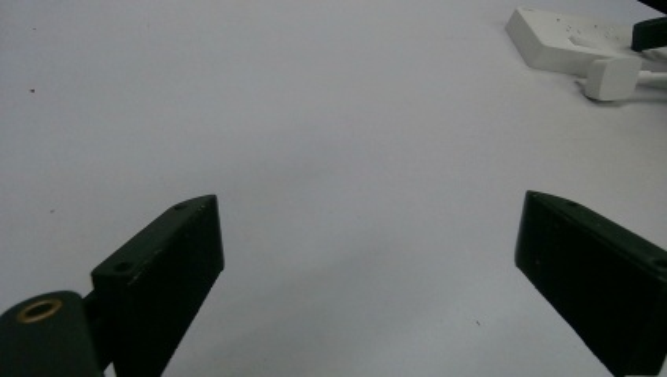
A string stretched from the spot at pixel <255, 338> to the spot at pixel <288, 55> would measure 0.22 m.
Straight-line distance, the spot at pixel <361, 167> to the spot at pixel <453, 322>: 0.10 m.
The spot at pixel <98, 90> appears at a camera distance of 0.22 m.
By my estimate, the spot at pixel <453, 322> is 0.16 m from the camera.
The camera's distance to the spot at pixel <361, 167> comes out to 0.21 m.
